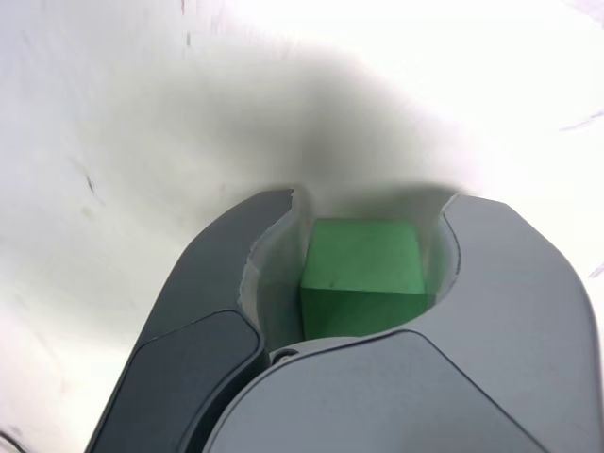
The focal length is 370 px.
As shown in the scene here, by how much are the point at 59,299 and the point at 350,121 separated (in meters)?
0.193

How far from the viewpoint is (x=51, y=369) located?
25.0 centimetres

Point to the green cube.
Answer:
(360, 276)

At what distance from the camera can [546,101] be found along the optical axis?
0.127 meters

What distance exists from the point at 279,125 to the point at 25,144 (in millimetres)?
117

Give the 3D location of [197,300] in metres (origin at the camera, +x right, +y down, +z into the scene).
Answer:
(-0.022, 0.016, 0.079)

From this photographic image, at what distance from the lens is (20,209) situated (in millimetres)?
183

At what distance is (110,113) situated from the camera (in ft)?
0.495

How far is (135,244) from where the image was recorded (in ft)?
0.605

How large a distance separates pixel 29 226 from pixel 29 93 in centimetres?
7.1

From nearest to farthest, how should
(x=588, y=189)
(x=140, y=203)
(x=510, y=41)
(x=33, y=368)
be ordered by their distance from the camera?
(x=510, y=41)
(x=588, y=189)
(x=140, y=203)
(x=33, y=368)

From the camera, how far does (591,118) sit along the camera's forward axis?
12.8cm

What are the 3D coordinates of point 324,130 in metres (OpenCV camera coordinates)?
(0.010, -0.037, 0.143)

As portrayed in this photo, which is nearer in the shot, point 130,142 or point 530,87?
point 530,87

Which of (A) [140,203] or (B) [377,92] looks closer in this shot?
(B) [377,92]

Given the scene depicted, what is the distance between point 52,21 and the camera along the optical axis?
13.5cm

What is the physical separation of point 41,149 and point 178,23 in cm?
8.8

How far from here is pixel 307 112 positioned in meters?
0.140
